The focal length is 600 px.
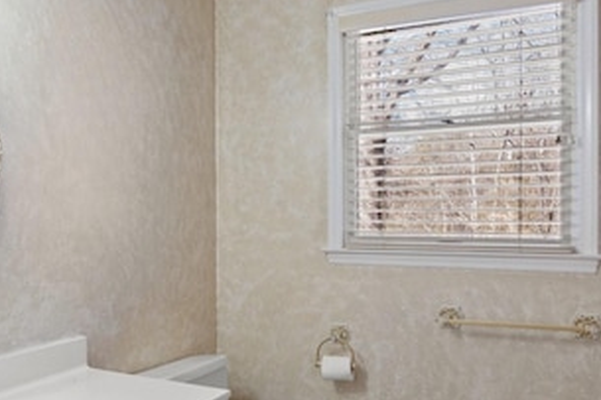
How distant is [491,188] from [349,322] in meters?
0.77

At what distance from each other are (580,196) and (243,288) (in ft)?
4.53

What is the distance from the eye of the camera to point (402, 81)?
8.47ft

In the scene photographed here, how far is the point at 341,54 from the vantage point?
2.64 m

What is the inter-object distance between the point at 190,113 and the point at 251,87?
1.11 feet

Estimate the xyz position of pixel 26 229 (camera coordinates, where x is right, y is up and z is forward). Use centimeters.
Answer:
(-82, -9, 169)

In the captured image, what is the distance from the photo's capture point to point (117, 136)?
2109 mm

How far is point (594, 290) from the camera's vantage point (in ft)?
7.62

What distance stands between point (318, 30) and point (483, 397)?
164cm

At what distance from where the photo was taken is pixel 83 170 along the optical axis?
1.93 meters

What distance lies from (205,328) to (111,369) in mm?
693

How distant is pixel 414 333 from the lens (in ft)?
8.24

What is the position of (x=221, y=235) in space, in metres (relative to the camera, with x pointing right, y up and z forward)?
(-0.38, -0.17, 2.81)

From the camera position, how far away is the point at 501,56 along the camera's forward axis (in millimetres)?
2460

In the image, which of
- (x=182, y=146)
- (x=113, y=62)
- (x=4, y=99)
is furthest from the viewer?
(x=182, y=146)

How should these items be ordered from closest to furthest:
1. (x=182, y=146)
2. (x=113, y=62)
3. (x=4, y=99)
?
(x=4, y=99)
(x=113, y=62)
(x=182, y=146)

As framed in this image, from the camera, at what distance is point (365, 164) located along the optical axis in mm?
2629

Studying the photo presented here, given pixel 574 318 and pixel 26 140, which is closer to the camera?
pixel 26 140

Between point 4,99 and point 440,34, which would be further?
point 440,34

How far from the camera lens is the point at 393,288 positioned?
255 centimetres

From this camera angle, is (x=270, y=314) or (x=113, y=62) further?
(x=270, y=314)

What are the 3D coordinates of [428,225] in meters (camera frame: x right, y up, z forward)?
(0.49, -0.11, 2.53)

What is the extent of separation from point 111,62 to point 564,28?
64.5 inches
